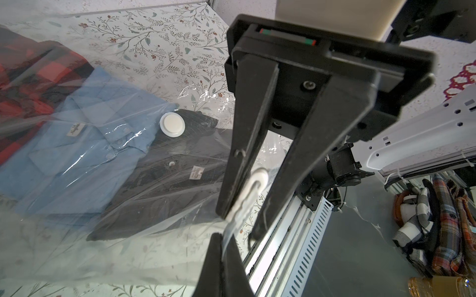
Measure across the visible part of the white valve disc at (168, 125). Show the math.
True span: about 5.5 cm
Opposite edges: (160, 129), (184, 120)
Apparent span = sqrt((184 - 160)^2 + (129 - 120)^2) = 26 px
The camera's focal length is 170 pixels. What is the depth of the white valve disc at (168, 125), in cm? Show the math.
Depth = focal length * true span / apparent span = 170 * 5.5 / 26 = 36.0 cm
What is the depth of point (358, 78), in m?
0.073
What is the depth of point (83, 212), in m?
0.270
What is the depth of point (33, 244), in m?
0.240
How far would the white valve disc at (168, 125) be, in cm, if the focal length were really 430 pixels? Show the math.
Depth = focal length * true span / apparent span = 430 * 5.5 / 26 = 91.0 cm
